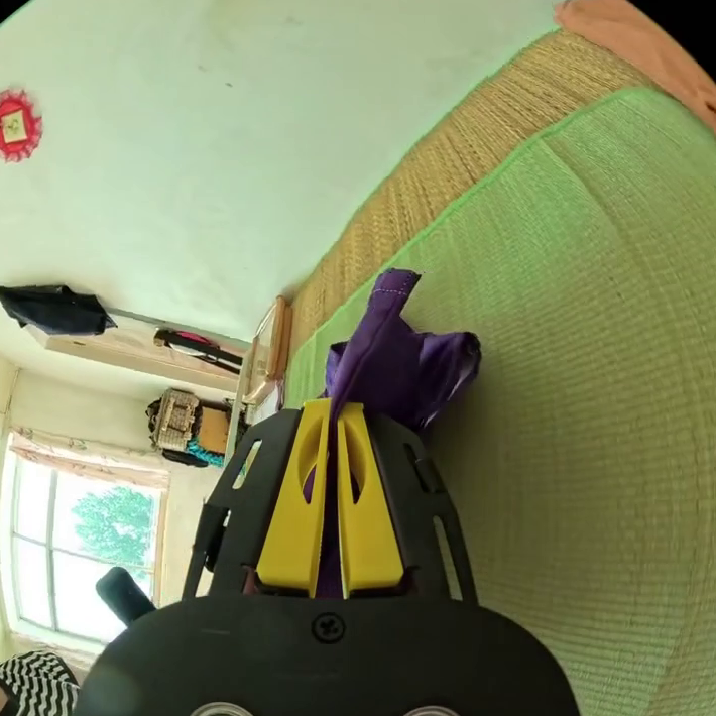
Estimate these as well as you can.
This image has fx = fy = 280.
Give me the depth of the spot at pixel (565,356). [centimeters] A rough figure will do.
23 centimeters or so.
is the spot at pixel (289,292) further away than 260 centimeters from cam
no
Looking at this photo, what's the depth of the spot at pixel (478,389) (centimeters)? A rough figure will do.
About 30 centimeters.
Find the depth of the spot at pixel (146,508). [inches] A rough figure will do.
Approximately 95 inches.
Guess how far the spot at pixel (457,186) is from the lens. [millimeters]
428 millimeters from the camera.
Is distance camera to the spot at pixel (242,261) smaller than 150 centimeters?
yes
